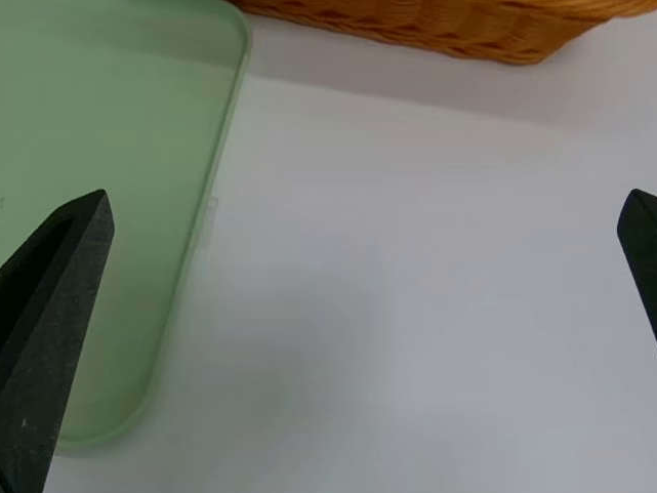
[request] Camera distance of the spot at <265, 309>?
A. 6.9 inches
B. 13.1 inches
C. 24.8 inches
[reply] B
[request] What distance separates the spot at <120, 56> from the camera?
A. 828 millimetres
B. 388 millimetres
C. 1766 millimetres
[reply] B
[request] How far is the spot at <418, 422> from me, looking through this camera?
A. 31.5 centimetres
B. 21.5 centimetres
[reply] A
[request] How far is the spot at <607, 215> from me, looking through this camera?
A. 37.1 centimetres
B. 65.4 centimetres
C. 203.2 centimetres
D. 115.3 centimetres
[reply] A
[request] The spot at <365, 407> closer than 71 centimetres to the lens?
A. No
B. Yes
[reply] B
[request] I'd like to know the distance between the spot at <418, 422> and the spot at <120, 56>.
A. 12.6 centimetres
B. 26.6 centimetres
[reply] B
